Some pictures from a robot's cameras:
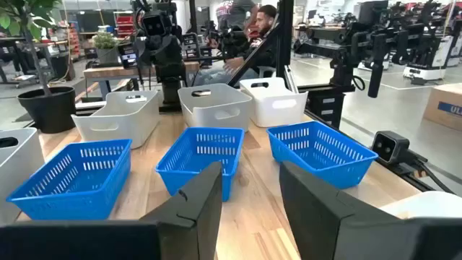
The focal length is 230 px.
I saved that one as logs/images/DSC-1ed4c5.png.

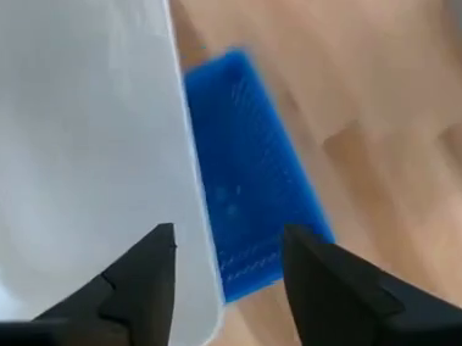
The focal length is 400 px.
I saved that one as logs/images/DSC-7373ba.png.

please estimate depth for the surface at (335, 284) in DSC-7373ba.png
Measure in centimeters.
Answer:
approx. 7.6 centimetres
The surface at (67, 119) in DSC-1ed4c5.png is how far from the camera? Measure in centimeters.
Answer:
approx. 60.5 centimetres
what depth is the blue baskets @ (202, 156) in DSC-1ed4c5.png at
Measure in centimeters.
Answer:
approx. 46.1 centimetres
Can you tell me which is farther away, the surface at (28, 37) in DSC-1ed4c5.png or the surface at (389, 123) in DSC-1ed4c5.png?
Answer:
the surface at (389, 123) in DSC-1ed4c5.png
